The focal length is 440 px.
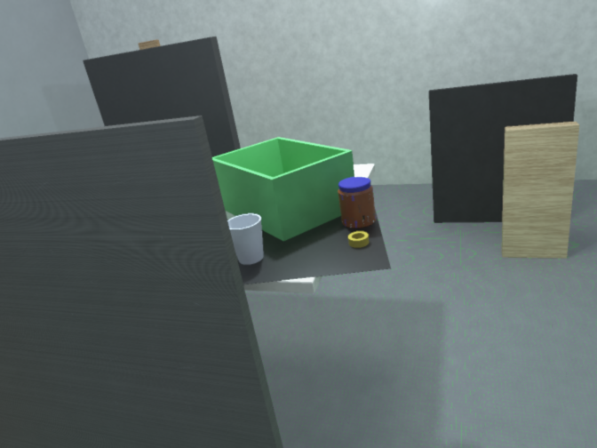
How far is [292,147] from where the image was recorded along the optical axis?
1430 millimetres

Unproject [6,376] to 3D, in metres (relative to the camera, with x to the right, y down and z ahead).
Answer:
(-0.600, 0.313, 0.908)

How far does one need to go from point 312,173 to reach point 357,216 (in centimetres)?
16.1

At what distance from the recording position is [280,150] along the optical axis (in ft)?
4.934

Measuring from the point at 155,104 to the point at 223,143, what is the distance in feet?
1.584

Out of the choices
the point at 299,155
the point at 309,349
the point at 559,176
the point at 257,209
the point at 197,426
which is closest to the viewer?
the point at 197,426

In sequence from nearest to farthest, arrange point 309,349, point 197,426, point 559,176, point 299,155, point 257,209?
point 197,426, point 257,209, point 299,155, point 309,349, point 559,176

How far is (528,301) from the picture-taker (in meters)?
2.083

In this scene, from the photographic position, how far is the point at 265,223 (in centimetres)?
120.6

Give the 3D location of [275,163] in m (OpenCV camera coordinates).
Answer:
(-0.078, -0.208, 1.511)

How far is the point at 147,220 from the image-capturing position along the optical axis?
60.4 cm

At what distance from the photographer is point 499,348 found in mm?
1836

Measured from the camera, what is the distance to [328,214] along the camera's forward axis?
1213mm

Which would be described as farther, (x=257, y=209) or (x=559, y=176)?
(x=559, y=176)

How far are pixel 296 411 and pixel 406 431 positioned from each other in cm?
41.8

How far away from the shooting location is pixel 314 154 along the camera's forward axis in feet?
4.407

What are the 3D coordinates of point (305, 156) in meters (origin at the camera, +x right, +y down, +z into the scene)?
(0.020, -0.211, 1.390)

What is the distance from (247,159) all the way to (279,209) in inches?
15.39

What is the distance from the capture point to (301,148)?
139.0 centimetres

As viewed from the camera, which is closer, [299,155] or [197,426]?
[197,426]

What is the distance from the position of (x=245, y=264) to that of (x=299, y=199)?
8.74 inches

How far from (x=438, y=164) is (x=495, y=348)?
51.82 inches
